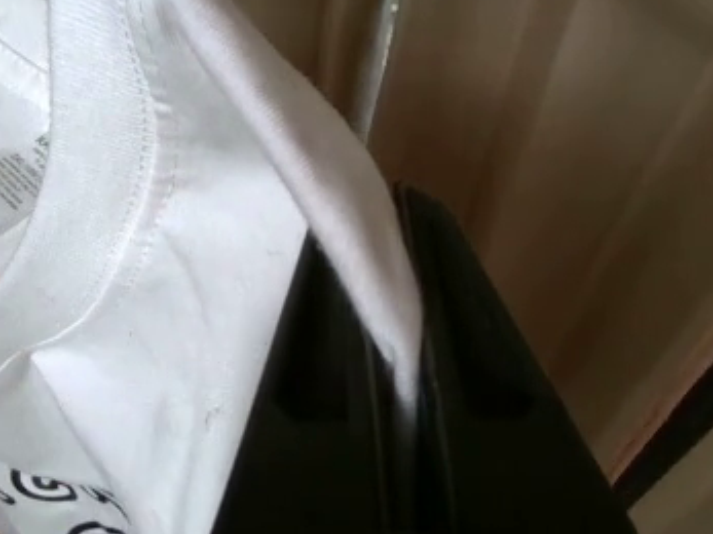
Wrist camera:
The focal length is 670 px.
The spot at pixel (590, 54) sits 0.519 m from the camera.
Straight-line distance, the spot at pixel (590, 54) to the spot at pixel (518, 167): 0.139 m.
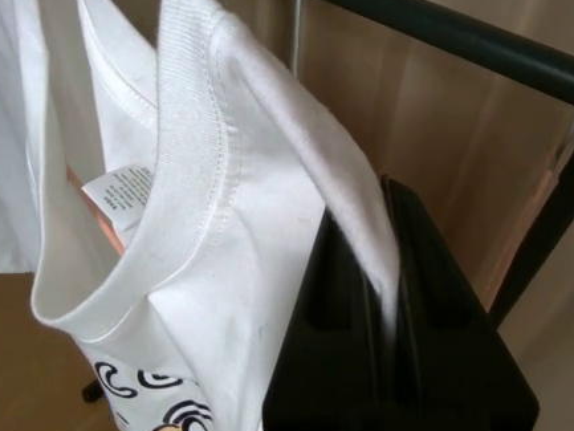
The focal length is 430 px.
The spot at pixel (458, 110) sits 0.489 m from the camera.
Straight-line distance, the spot at pixel (387, 114) to the spot at pixel (541, 325): 0.364 m.
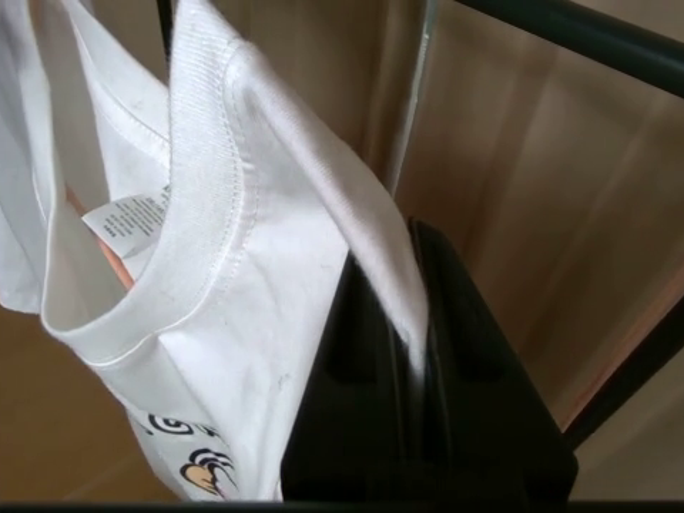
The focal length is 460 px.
The spot at pixel (70, 466) sits 1.128 m from the camera.
Straight-line distance, the spot at pixel (26, 375) to the spot at pixel (131, 462): 0.409 m.
